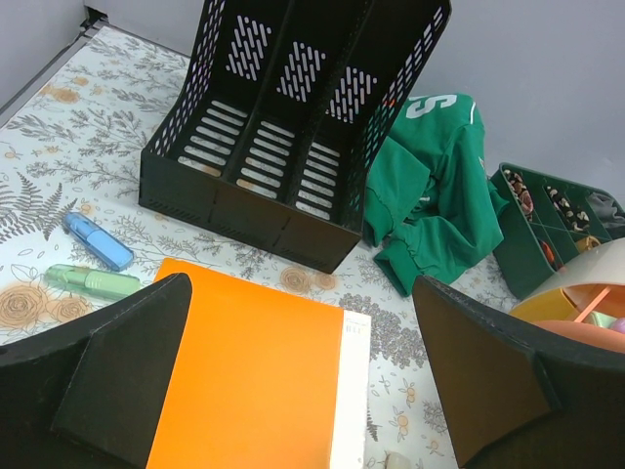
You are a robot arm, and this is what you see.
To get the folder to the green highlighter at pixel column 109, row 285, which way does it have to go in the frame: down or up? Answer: up
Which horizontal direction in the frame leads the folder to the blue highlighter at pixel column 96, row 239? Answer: left
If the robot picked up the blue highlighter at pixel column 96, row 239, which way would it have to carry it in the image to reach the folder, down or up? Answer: down
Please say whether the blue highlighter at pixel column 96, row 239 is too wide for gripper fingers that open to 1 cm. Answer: yes
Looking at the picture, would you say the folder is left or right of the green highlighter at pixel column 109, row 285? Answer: right
